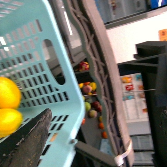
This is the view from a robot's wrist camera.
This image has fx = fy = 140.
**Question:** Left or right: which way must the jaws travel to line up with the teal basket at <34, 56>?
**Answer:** For the teal basket at <34, 56>, it's left.

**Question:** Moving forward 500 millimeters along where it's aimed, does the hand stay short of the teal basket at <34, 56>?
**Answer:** nope

